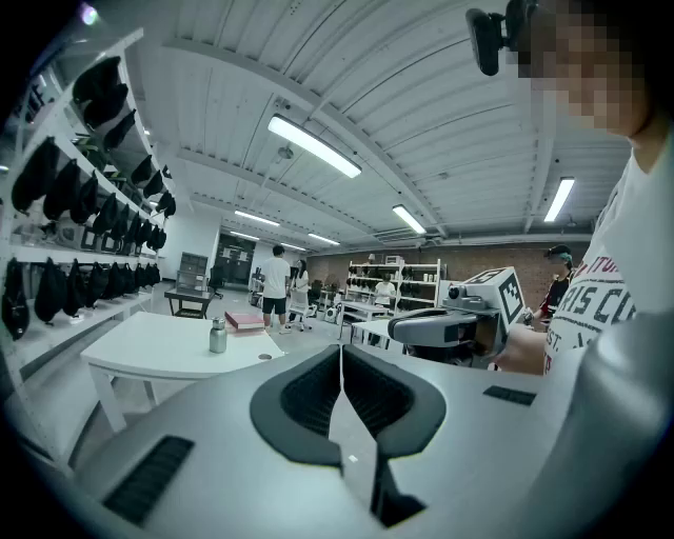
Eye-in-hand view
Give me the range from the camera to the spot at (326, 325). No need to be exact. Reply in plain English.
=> The spot at (326, 325) lies at roughly 13 feet from the camera.
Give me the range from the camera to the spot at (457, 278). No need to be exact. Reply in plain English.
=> The spot at (457, 278) lies at roughly 11 feet from the camera.
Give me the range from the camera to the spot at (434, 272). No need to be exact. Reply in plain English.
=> The spot at (434, 272) lies at roughly 12 feet from the camera.
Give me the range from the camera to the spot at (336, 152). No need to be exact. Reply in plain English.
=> The spot at (336, 152) lies at roughly 5 feet from the camera.
